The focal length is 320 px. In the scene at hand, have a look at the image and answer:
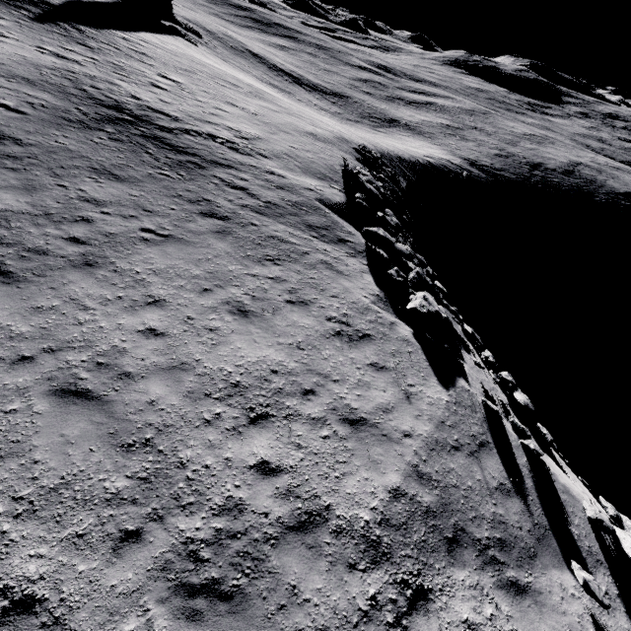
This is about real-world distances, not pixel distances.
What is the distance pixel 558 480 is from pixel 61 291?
13.7 meters

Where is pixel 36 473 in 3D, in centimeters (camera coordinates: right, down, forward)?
(-449, 255, 508)

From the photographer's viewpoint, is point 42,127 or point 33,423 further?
point 42,127

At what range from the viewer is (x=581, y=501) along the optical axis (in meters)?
8.39

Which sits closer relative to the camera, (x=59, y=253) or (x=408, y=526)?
(x=408, y=526)

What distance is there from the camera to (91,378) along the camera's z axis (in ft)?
20.9

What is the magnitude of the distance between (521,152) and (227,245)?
88073 mm

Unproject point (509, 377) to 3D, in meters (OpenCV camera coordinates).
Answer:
(8.91, 2.84, 14.52)

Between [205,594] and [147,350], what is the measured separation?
468cm

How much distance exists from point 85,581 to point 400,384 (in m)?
7.19

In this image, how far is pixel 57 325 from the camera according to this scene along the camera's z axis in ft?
22.8

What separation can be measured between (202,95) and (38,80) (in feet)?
31.0

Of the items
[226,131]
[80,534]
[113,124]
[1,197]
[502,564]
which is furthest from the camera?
[226,131]

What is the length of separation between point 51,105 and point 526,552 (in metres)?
22.7

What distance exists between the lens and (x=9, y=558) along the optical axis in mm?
4359

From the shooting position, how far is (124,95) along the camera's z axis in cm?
1706

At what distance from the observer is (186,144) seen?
50.4 ft

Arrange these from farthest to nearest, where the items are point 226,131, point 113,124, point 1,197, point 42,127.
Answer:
point 226,131 → point 113,124 → point 42,127 → point 1,197

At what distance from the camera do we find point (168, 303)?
27.1 feet

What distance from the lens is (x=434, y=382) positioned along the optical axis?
9.05 metres

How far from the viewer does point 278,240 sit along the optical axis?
464 inches

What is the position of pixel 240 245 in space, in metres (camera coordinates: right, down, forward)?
(-2.61, -2.44, 10.92)

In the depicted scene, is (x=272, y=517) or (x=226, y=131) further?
(x=226, y=131)
